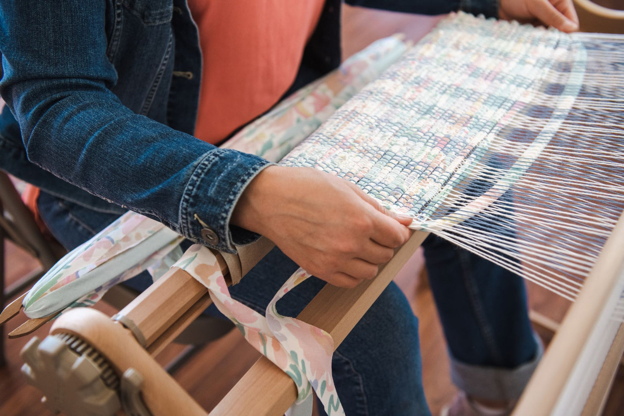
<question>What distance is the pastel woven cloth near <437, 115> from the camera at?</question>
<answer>Around 88.5 centimeters</answer>
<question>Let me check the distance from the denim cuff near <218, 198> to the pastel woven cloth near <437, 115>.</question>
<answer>Around 34.6 centimeters</answer>
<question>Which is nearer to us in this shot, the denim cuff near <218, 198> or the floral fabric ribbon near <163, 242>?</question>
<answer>The denim cuff</answer>
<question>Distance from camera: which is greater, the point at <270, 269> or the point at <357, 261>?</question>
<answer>The point at <270, 269></answer>
